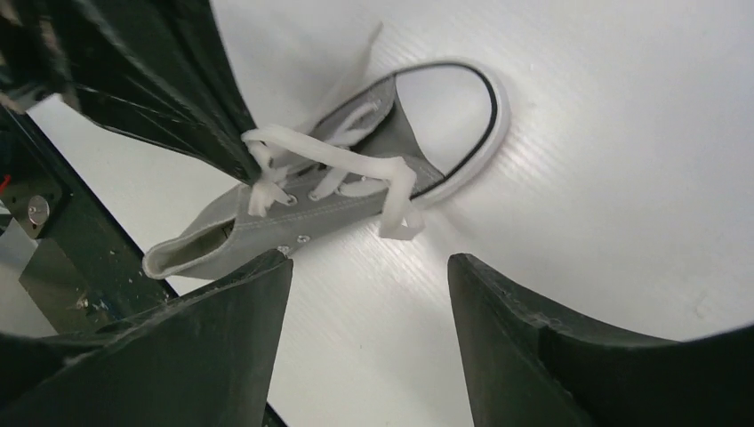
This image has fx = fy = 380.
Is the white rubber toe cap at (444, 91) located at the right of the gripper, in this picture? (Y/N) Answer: Y.
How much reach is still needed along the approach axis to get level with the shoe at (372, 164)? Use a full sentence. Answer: The along-axis distance from the fingertips to the shoe at (372, 164) works out to 3.5 cm.
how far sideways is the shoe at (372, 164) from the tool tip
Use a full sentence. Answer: The sideways correction needed to align the end effector with the shoe at (372, 164) is 0.2 cm right.
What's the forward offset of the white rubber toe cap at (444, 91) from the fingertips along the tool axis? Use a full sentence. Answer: Moving straight along its axis, the tool tip reaches the level of the white rubber toe cap at (444, 91) after 11.4 cm.
